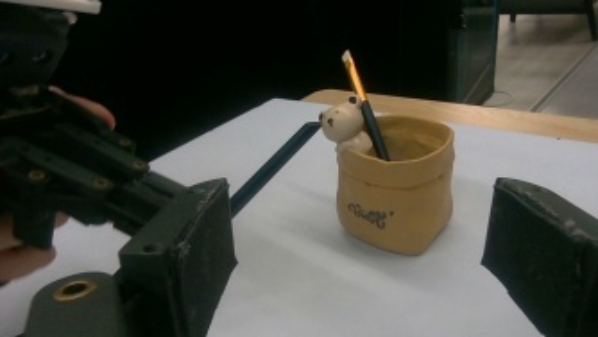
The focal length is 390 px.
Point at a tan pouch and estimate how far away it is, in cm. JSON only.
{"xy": [394, 192], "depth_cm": 24.4}
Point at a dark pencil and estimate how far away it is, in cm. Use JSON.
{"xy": [371, 122], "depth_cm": 27.5}
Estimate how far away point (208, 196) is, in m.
0.091
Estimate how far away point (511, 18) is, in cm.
345.1
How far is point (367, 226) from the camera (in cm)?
27.3
